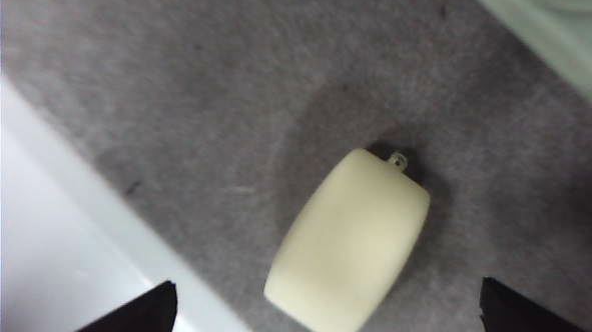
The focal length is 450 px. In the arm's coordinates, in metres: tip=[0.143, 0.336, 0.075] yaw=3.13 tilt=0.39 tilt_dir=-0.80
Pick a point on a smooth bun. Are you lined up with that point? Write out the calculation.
Smooth bun: at (350, 244)
Spot straight below the gripper: (350, 272)
Error right in the picture ≈ 0.000 m
Error up in the picture ≈ 0.010 m
Picture right, in the arm's axes = (cos(yaw), sin(yaw)) = (cos(3.13), sin(3.13)) = (-1.000, 0.012)
Picture up, in the arm's axes = (-sin(yaw), cos(yaw)) = (-0.012, -1.000)
Move = error right × picture right + error up × picture up = 0.000 × (-1.000, 0.012) + 0.010 × (-0.012, -1.000) = (0.000, -0.010) m
New position = tip + move = (0.143, 0.336) + (0.000, -0.010) = (0.143, 0.326) m
Length of the move = √(0.000² + (-0.010)²) = 0.010 m
Lined up (within 0.02 m)? 0.010 < 0.02, so yes
